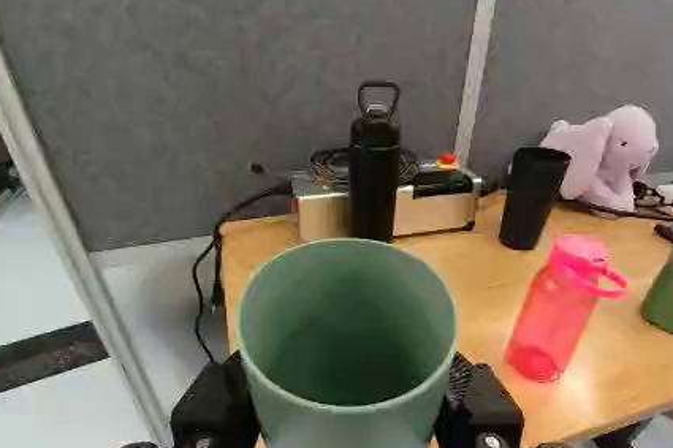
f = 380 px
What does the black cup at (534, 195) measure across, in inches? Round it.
Approximately 3 inches
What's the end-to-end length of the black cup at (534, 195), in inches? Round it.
Approximately 7 inches
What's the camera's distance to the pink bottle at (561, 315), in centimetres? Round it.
Approximately 39 centimetres
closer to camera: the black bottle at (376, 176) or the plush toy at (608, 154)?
The black bottle
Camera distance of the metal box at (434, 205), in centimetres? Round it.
Approximately 70 centimetres
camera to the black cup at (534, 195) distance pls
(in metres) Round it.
Approximately 0.63 metres
